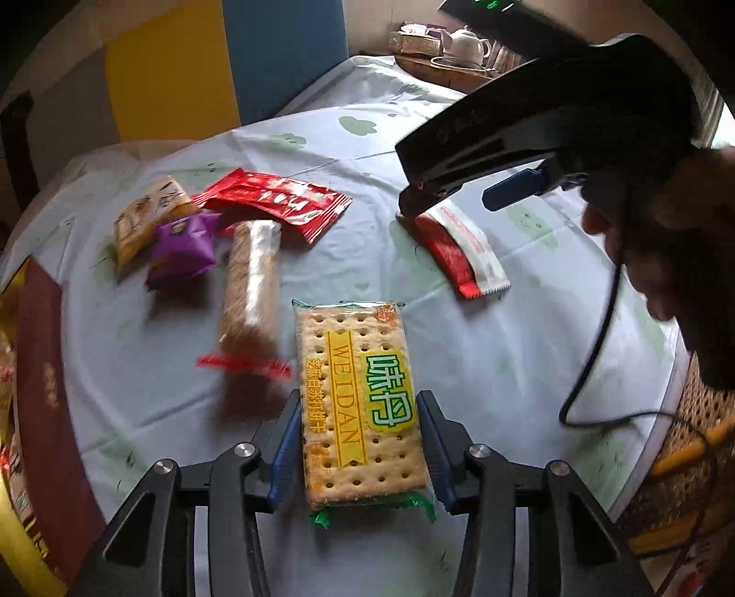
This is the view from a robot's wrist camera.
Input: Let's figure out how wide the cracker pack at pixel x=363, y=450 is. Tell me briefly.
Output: 45 mm wide.
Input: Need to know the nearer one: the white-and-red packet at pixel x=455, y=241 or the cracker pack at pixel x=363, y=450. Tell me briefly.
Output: Going with the cracker pack.
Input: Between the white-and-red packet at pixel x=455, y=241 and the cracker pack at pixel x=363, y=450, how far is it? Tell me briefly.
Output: They're about 146 mm apart.
